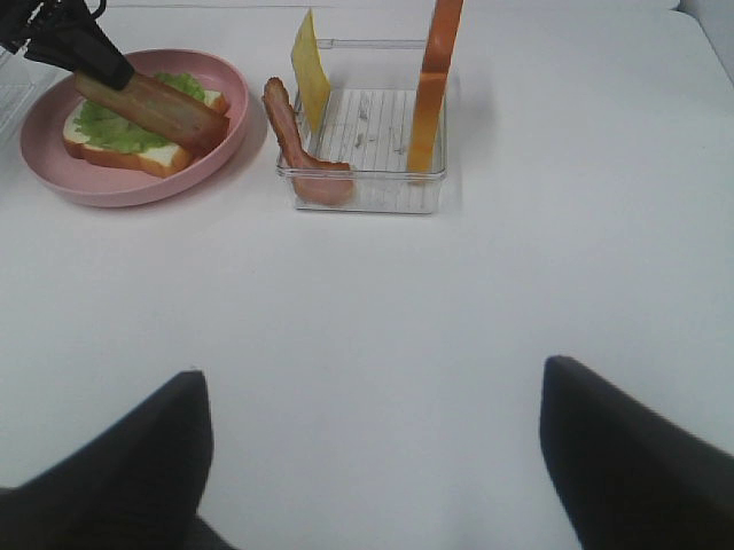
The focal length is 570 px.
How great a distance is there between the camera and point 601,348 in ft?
1.270

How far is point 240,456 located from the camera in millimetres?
350

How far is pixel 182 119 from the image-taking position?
0.502m

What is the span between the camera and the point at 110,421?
36.9 centimetres

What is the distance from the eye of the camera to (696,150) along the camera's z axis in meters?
0.508

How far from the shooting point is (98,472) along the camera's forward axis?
80 mm

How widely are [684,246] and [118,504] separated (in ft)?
1.493

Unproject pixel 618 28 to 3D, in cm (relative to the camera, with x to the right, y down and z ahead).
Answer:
(27.6, -25.0, 63.8)

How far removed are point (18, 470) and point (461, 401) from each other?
274mm

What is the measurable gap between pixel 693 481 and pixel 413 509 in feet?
0.917

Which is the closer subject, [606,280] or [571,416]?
[571,416]

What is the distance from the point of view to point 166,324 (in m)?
0.413

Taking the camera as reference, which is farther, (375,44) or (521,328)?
(375,44)

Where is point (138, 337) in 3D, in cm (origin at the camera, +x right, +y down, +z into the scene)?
(-16.2, 5.9, 40.7)

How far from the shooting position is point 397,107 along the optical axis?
564mm

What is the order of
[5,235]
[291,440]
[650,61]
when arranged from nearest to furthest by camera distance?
[291,440] → [5,235] → [650,61]

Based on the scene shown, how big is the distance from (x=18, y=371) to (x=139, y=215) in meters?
0.150

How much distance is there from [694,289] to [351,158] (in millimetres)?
292

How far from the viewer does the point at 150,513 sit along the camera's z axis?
0.090 m

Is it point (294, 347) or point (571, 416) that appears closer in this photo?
point (571, 416)

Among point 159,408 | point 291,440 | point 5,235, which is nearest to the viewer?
point 159,408

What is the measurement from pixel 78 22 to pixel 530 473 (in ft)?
1.457

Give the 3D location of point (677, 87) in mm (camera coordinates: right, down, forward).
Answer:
(302, -163, 566)
